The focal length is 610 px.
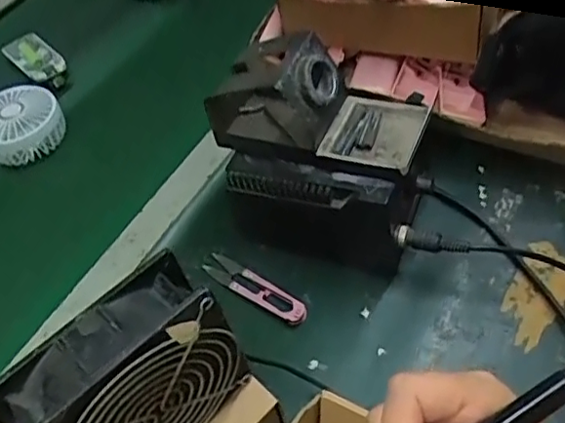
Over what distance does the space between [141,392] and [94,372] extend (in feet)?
0.112

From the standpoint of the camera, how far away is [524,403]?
0.847 ft

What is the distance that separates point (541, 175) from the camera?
0.543 meters

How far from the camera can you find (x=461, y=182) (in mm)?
558

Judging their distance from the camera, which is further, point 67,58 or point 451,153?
point 67,58

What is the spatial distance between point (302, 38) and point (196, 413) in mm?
276

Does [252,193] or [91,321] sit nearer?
[91,321]

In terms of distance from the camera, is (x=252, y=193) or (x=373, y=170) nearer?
(x=373, y=170)

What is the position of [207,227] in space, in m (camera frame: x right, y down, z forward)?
(-0.065, 0.014, 0.533)

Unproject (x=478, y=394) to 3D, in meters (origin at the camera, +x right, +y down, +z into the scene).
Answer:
(0.088, 0.082, 0.269)

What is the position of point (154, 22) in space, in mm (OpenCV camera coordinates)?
(-163, -241, 784)

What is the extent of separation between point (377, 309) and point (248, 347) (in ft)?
0.355

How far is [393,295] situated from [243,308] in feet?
0.410

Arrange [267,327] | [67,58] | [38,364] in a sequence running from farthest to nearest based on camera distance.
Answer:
[67,58] > [267,327] > [38,364]

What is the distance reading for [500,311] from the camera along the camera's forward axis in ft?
1.539

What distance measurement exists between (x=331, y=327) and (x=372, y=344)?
0.118 ft

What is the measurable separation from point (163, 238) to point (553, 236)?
0.342 meters

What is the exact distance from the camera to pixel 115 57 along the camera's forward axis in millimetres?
748

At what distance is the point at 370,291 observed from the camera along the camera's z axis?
506 millimetres

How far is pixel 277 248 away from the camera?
1.703 feet

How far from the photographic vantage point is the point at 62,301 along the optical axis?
532mm

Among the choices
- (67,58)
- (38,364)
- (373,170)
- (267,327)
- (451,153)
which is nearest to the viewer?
(38,364)

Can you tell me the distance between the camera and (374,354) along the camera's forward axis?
463 millimetres
